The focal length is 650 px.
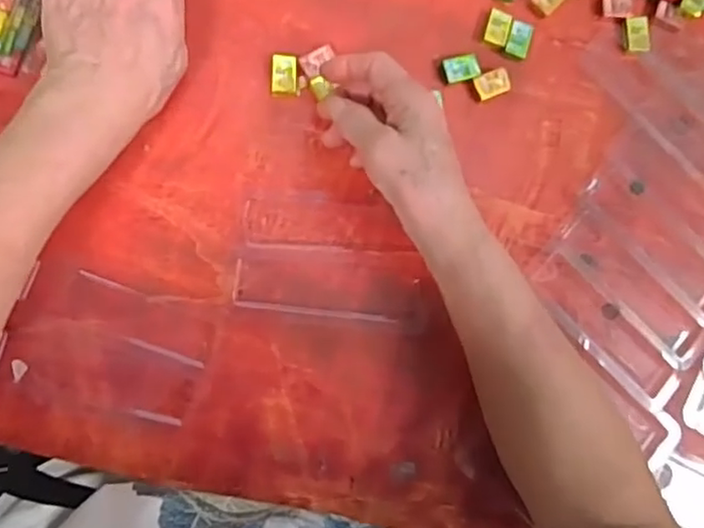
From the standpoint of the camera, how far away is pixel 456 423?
0.452 metres

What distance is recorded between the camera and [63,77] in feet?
1.183

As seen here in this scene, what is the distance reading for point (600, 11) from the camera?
1.623 feet

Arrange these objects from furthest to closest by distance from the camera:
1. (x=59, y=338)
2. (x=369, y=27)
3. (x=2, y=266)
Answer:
(x=369, y=27) → (x=59, y=338) → (x=2, y=266)

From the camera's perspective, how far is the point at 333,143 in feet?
1.450

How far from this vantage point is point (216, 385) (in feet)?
1.383

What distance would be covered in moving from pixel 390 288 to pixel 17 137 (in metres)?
0.245

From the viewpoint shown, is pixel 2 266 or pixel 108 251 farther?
pixel 108 251

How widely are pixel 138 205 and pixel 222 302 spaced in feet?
0.277

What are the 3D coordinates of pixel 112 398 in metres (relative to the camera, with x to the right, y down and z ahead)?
(-0.153, 0.086, 0.411)

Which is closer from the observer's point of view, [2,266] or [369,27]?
[2,266]

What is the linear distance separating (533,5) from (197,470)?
0.405m

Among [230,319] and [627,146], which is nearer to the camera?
[230,319]

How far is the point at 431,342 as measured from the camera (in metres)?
0.453

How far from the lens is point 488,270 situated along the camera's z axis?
1.237 feet

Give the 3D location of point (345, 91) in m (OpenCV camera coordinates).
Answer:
(-0.005, -0.114, 0.430)

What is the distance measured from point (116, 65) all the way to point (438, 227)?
208mm

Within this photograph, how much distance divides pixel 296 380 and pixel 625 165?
0.289 m

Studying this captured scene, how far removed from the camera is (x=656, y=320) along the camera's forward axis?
0.488 meters

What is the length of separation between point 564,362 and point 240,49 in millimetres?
290

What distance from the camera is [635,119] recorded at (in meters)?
0.493

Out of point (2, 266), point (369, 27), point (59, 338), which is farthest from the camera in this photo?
point (369, 27)

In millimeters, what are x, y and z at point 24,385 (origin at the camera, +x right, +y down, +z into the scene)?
(-204, 76, 401)
